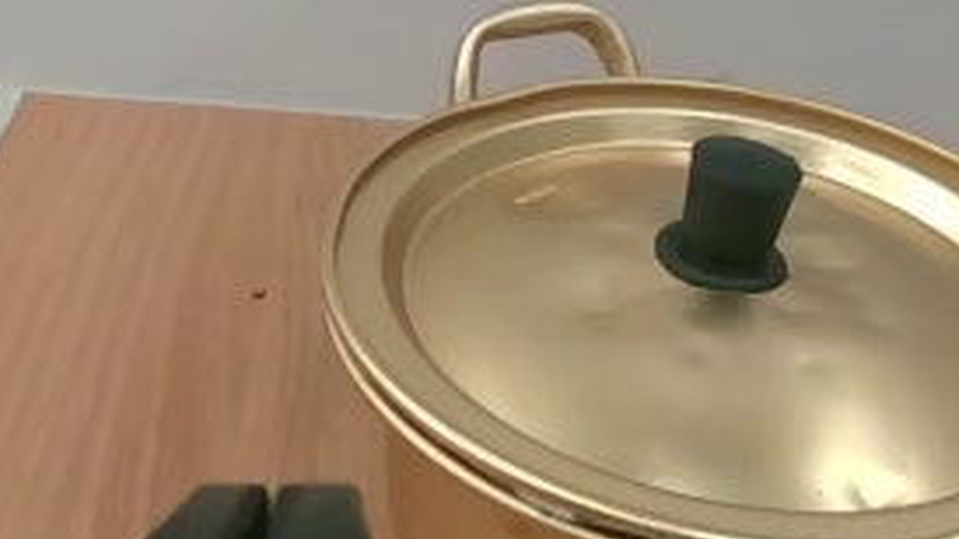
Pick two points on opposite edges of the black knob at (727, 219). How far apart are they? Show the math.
Physical size ≈ 3.1 cm
Edges: (715, 287), (742, 139)
Size in pixels = √((742 - 715)² + (287 - 139)²) = 150 px
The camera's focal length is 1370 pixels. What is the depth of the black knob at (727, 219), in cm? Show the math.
Distance = focal length · physical size / size in pixels = 1370 · 3.1 / 150 = 28.3 cm
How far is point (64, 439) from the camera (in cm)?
33.9
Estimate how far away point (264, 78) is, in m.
0.492
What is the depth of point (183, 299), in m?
0.394
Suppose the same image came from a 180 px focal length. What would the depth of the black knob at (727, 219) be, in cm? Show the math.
Distance = focal length · physical size / size in pixels = 180 · 3.1 / 150 = 3.7 cm
